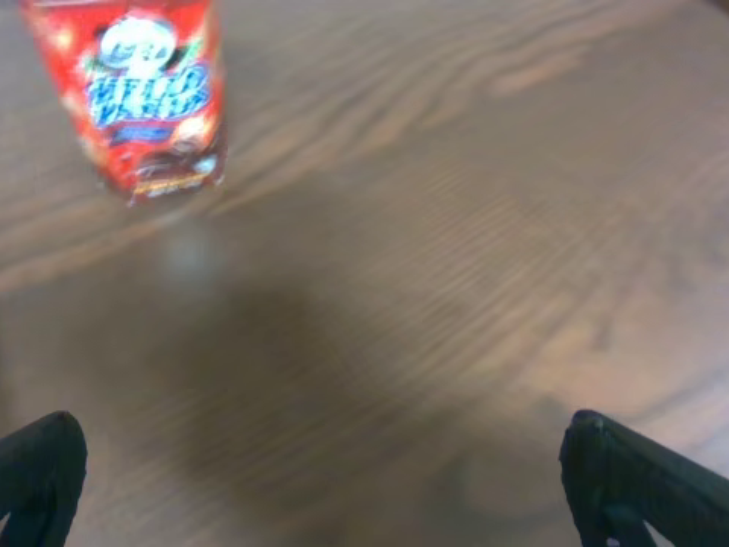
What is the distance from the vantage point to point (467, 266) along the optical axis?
0.961ft

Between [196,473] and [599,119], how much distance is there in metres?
0.354

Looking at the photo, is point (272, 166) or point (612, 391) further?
point (272, 166)

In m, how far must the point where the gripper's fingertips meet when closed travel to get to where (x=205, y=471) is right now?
0.149

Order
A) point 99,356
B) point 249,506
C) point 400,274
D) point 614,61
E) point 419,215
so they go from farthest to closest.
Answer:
point 614,61
point 419,215
point 400,274
point 99,356
point 249,506

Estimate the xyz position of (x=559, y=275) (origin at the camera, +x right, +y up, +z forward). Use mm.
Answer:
(113, -1, 300)

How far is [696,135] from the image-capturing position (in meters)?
0.379

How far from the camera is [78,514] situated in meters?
0.200

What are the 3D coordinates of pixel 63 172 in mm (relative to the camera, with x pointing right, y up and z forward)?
(-183, 61, 282)

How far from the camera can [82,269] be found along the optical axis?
25.4 cm

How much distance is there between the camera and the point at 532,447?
0.248 metres

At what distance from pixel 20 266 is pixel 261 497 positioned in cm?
17.7

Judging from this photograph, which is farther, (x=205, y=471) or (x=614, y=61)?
(x=614, y=61)

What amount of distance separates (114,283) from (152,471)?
3.97 inches

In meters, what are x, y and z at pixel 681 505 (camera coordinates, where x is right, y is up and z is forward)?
(0.042, -0.031, 0.069)

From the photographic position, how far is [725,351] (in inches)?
11.46

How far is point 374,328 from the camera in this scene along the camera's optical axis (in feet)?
0.868

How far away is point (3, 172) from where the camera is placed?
10.86 inches

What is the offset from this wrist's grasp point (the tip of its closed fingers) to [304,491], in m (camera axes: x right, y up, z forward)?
(-0.019, -0.064, 0.126)

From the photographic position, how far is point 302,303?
0.265m

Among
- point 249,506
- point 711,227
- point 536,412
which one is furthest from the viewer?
point 711,227

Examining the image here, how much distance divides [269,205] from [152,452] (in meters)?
0.149

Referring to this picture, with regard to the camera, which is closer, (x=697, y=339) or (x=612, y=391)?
(x=612, y=391)

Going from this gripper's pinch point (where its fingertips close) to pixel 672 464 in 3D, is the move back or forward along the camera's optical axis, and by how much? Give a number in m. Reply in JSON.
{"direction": "back", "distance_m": 0.019}

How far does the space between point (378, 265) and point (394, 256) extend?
0.011 m

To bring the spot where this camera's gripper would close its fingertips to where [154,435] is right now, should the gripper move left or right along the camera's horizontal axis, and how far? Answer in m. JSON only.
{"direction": "left", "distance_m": 0.089}

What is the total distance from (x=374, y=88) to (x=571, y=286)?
0.621ft
